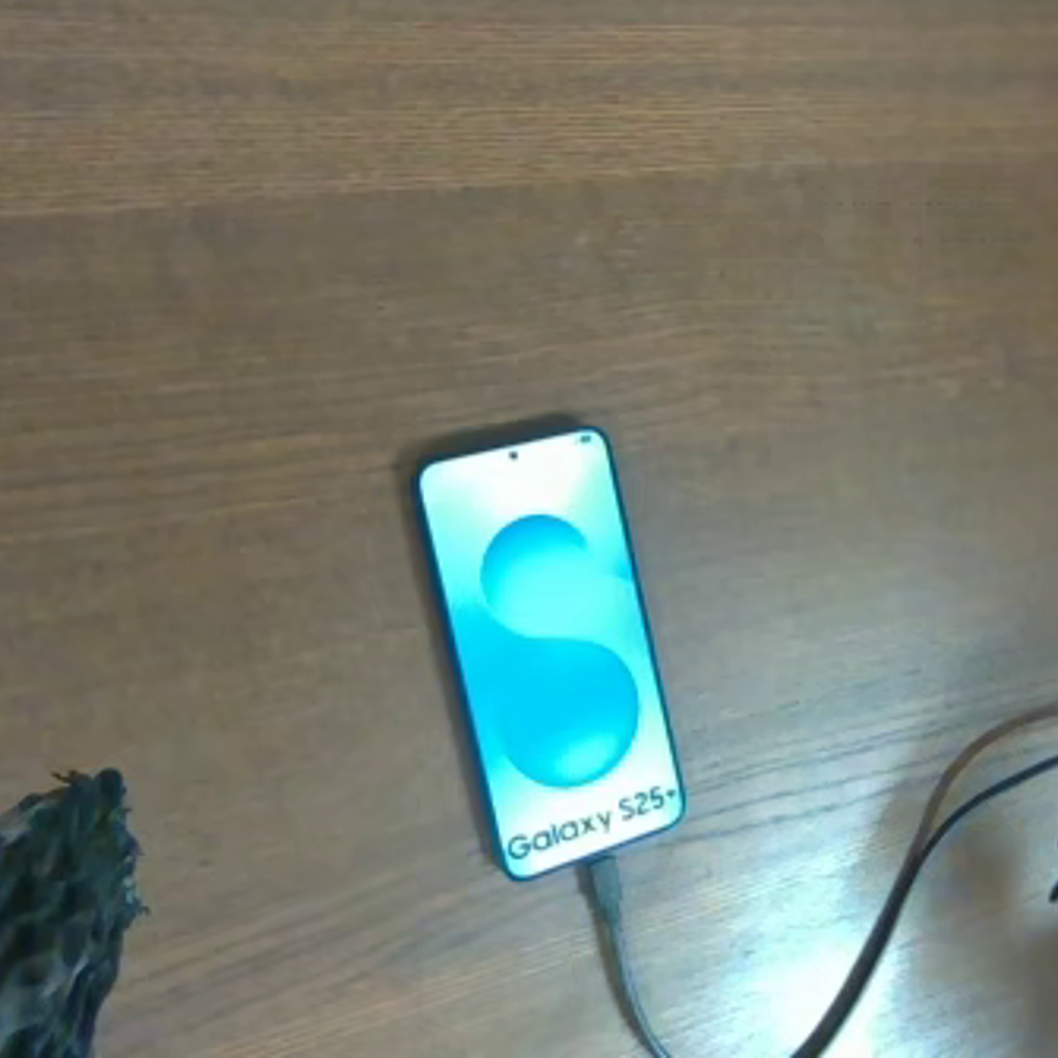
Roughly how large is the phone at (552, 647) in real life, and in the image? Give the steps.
Actual span ≈ 15.5 cm
Edges: (508, 447), (597, 850)
Apparent span = √((597 - 508)² + (850 - 447)²) = 413 px
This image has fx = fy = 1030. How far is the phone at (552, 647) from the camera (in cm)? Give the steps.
Depth = focal length · actual span / apparent span = 1030 · 15.5 / 413 = 38.7 cm
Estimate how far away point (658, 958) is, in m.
0.403
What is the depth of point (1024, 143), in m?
0.485
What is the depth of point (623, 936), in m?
0.398
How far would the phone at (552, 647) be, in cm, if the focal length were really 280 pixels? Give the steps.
Depth = focal length · actual span / apparent span = 280 · 15.5 / 413 = 10.5 cm
